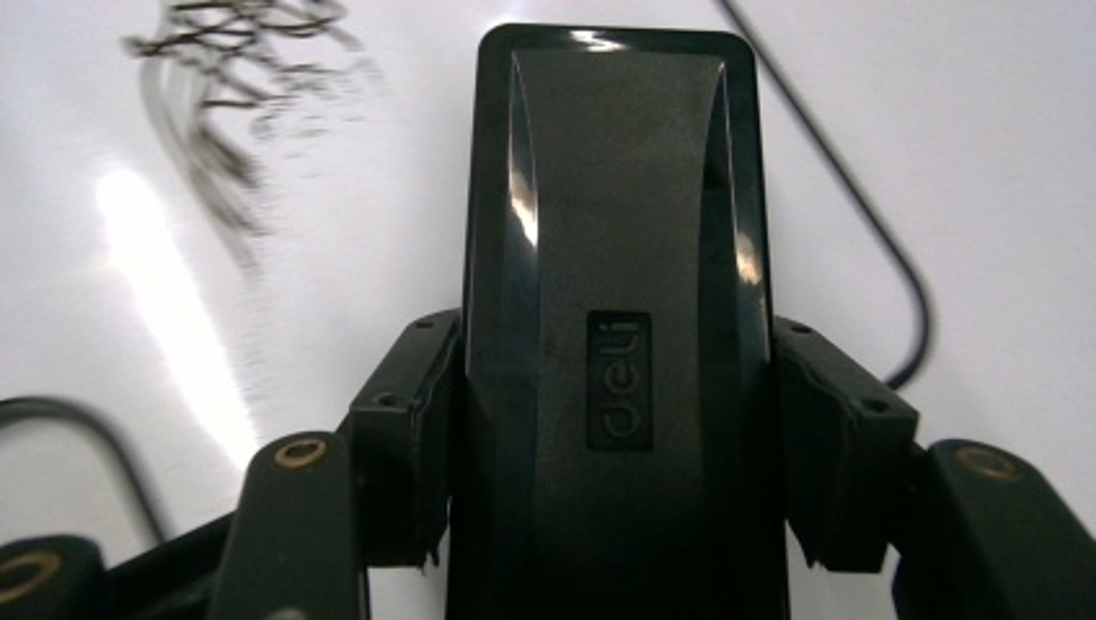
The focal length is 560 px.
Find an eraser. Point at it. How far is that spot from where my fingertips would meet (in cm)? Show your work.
Where the fingertips would meet: at (591, 342), depth ≈ 11.2 cm
Eraser: at (619, 321), depth ≈ 7.7 cm
Ahead = object depth - fingertip depth = 7.7 - 11.2 = -3.5 cm
Right of the fingertips ≈ 0.1 cm
Down from the fingertips ≈ -0.5 cm
Straight-line distance = √(ahead² + right² + down²) = √((-3.5)² + 0.1² + (-0.5)²) = 3.5 cm
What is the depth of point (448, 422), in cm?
7.4
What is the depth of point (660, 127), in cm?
8.3
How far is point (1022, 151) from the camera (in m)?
0.143
